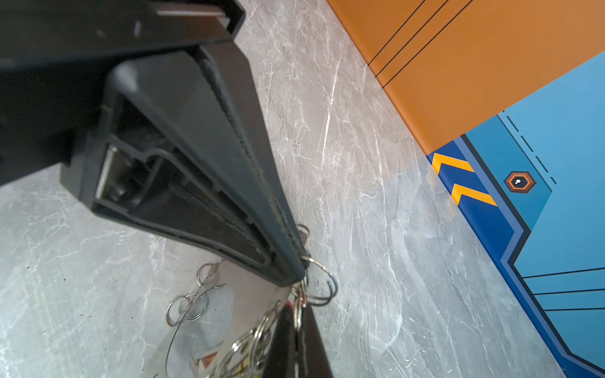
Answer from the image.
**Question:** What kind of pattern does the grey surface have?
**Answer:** Marble-like pale veins

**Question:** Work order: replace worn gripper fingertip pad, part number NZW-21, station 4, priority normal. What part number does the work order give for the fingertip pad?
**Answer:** The work order gives the part number as NZW-21.

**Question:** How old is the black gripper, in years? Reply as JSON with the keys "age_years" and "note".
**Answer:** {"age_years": null, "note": "The photo can't show how old the gripper is."}

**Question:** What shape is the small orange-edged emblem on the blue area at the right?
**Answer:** A hexagon

**Question:** Along the viewing direction, how far away is the spot at (268, 145)?
**Answer:** 0.084 m

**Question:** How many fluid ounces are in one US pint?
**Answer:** 16 US fluid ounces

